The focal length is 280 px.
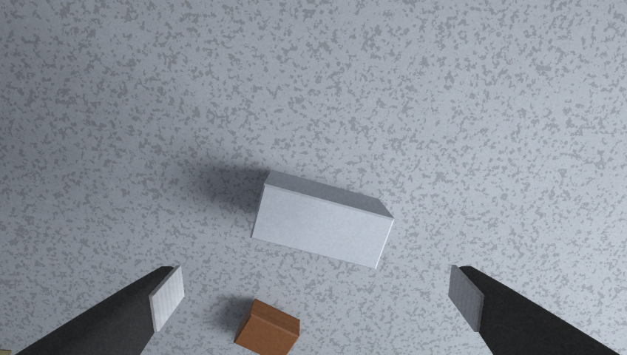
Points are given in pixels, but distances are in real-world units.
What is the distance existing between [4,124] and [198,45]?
0.399ft

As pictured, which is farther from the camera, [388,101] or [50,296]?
[50,296]

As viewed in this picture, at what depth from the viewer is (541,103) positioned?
0.166 m

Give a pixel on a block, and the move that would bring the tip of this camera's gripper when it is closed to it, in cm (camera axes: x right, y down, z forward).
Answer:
[267, 330], offset (-3.0, 6.1, 8.2)

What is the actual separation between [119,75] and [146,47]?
0.022 m

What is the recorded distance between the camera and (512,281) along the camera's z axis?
193 mm

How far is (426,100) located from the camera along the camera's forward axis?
164 millimetres

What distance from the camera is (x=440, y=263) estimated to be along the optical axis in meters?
0.189

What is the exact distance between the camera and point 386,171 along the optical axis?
17.4 cm

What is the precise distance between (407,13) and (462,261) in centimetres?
15.6

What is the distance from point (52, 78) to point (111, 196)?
7.1 cm

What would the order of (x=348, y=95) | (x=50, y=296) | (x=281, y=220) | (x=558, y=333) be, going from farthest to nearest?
(x=50, y=296)
(x=348, y=95)
(x=281, y=220)
(x=558, y=333)

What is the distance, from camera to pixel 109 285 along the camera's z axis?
7.39 inches

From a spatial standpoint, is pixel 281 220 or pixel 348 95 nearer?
pixel 281 220

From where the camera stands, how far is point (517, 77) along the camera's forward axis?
0.532ft

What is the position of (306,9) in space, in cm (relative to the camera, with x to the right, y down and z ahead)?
(-0.4, -8.9, 15.2)

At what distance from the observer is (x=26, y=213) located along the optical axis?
17.5 cm

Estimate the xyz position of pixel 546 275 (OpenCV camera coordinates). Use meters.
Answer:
(0.157, 0.066, 0.192)
